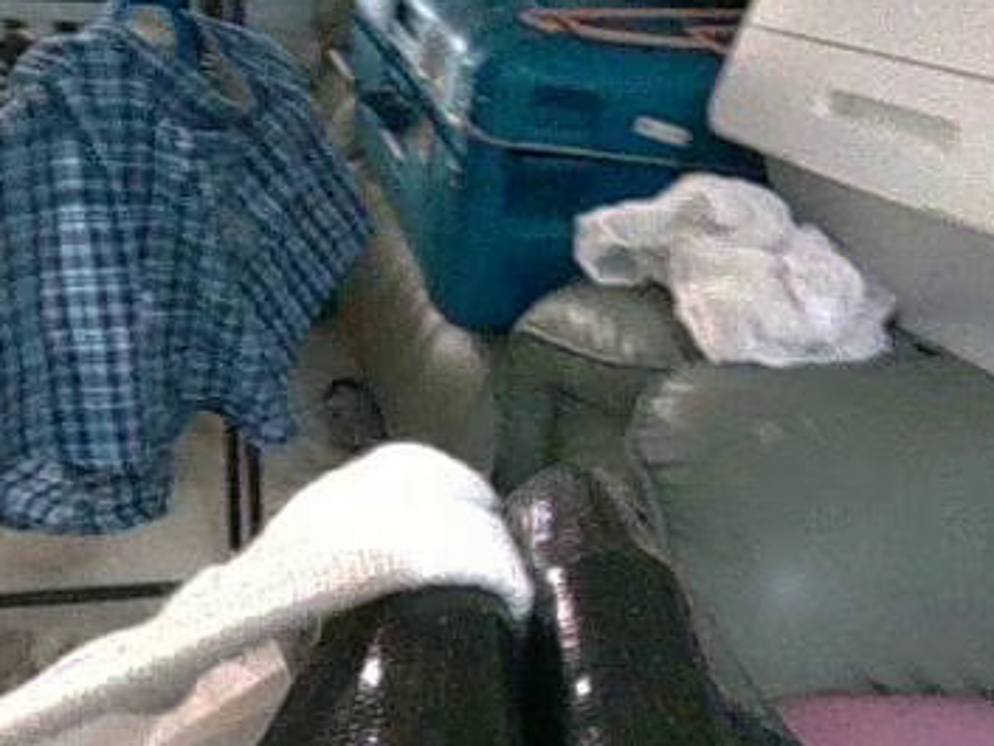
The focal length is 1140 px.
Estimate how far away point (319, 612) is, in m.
0.075
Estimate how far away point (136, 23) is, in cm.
76.0
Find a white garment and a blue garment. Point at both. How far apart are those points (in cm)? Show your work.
White garment: pixel (767, 291), depth ~ 77.6 cm
Blue garment: pixel (147, 229), depth ~ 76.1 cm
Difference across the image ~ 42.1 cm
Depth difference = 77.6 - 76.1 = 1.5 cm
Total distance = sqrt(difference across the image**2 + depth difference**2) = sqrt(42.1**2 + 1.5**2) = 42.1 cm
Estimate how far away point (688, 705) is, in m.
0.066
